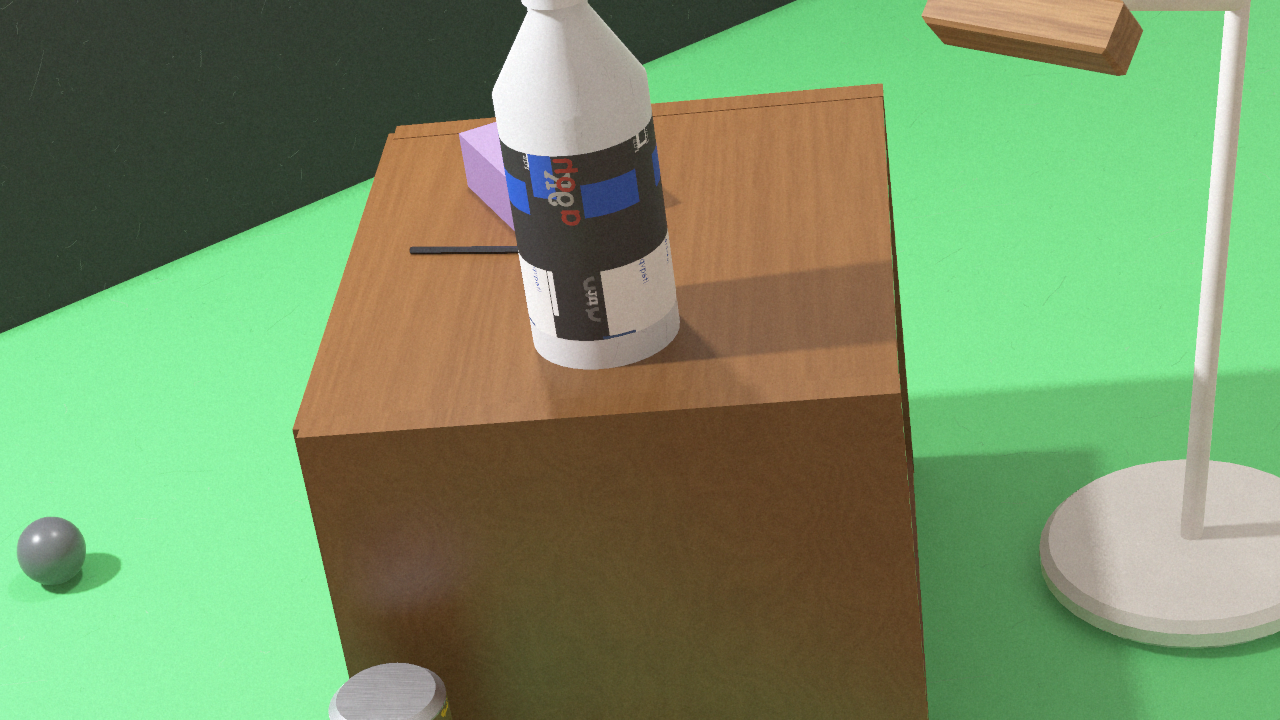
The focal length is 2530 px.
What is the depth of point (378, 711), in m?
1.12
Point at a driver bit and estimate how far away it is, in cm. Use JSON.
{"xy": [465, 250], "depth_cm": 124.7}
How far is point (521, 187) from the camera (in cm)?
110.3
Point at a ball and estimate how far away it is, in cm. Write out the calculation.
Position in the image: (51, 550)
Edges: (16, 550), (85, 550)
Size in the image = 85 - 16 = 69 px
Actual size: about 3.9 cm
Distance from the camera = focal length * actual size / size in the image = 2530 * 3.9 / 69 = 143.0 cm
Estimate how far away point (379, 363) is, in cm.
116.6
